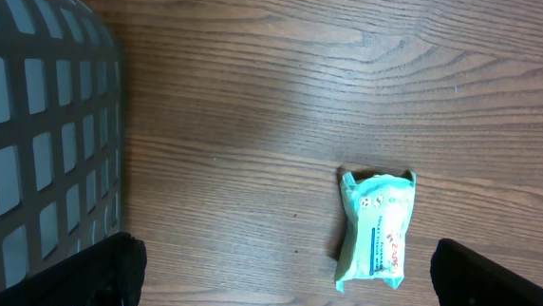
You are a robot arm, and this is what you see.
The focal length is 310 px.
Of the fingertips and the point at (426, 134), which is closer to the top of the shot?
The point at (426, 134)
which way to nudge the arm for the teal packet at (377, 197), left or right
Right
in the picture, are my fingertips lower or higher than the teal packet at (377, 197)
Lower
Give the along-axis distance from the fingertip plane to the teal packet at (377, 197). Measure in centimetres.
16.4 cm
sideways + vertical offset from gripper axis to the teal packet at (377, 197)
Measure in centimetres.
Right by 8.6 cm and down by 9.9 cm
